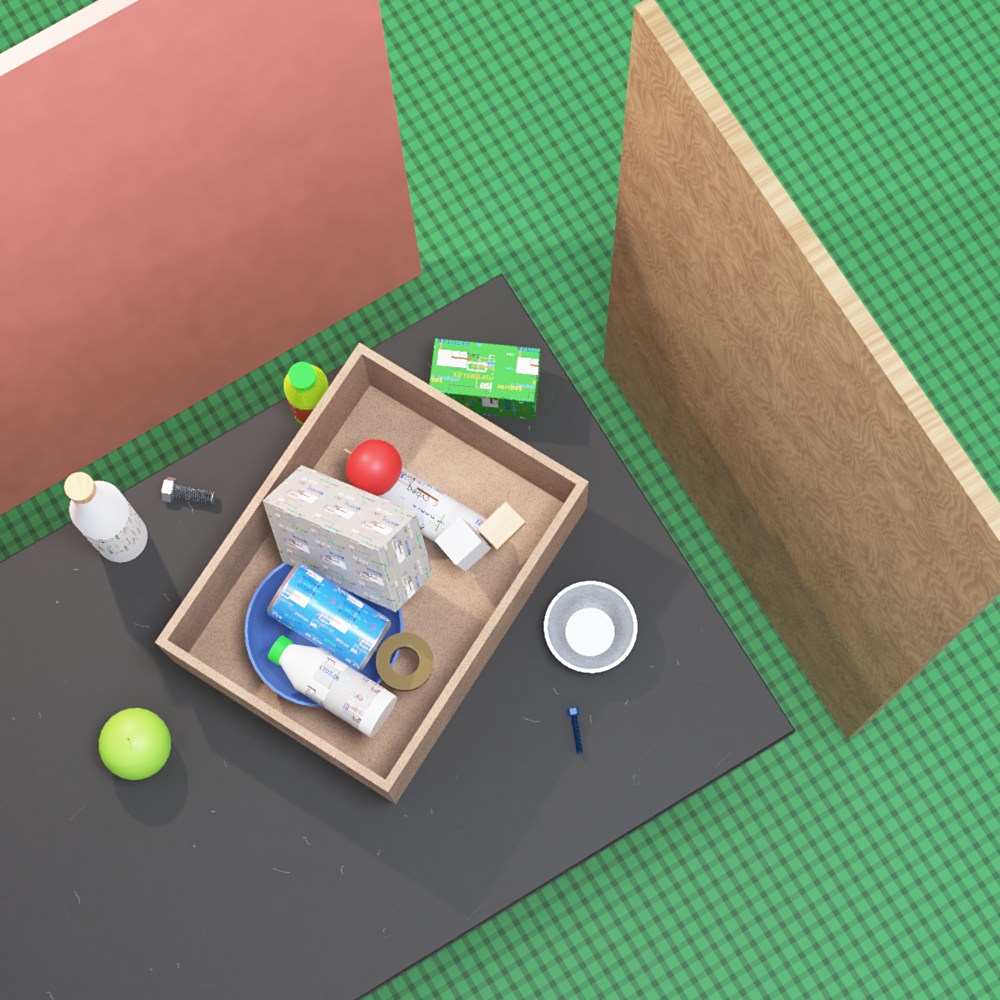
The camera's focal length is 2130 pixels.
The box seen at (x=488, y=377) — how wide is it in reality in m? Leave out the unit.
0.08
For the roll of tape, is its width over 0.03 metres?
Yes.
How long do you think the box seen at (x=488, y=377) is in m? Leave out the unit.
0.12
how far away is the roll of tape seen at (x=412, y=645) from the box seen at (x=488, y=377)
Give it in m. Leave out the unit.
0.32
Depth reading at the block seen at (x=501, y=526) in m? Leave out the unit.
2.36
